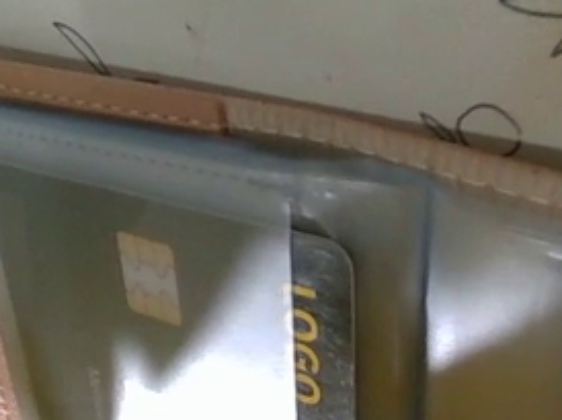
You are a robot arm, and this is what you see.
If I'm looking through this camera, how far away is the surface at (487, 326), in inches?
Approx. 3.1in.
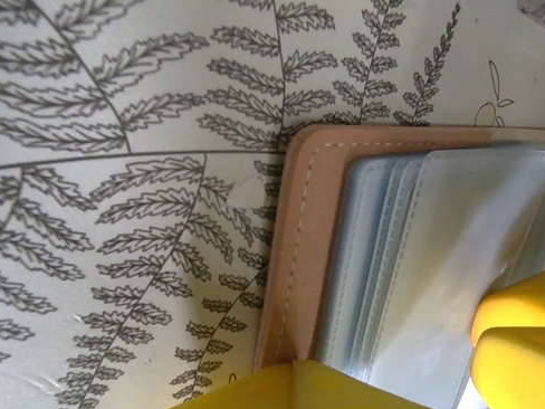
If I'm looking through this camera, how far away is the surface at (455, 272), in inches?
Approx. 4.3in.
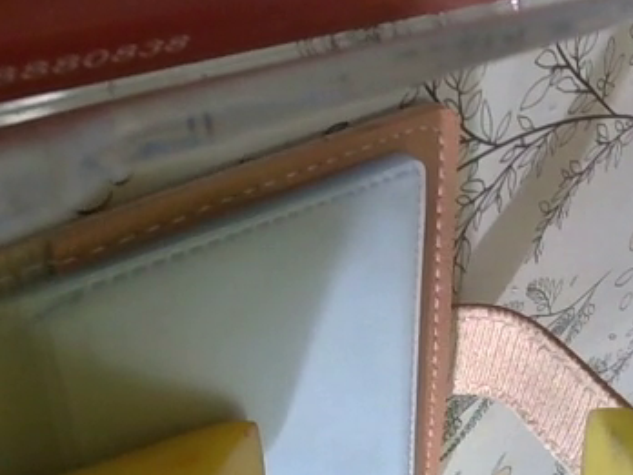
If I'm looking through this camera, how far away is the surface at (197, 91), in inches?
Approx. 3.0in.
